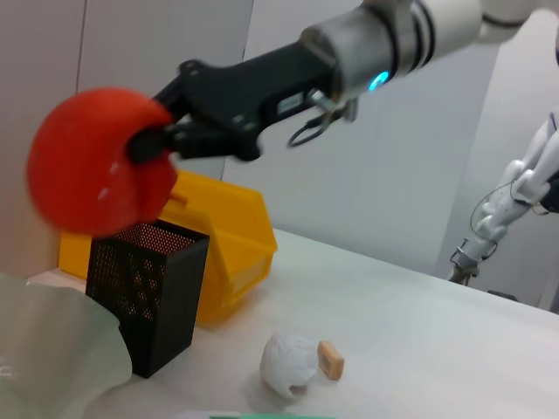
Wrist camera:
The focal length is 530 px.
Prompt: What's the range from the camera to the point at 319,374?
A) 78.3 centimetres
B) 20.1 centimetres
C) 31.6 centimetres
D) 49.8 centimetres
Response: D

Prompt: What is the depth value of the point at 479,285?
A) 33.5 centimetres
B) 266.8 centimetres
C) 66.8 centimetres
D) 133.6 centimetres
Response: B

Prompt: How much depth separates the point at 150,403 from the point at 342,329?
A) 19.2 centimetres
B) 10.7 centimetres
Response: A

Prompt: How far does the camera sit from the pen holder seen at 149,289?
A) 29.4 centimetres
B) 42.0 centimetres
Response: B

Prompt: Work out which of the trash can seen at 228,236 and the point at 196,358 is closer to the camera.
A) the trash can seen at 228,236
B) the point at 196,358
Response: B

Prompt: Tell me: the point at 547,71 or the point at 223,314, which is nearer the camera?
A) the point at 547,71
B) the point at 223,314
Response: B

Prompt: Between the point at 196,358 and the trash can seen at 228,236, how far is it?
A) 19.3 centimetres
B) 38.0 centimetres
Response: A

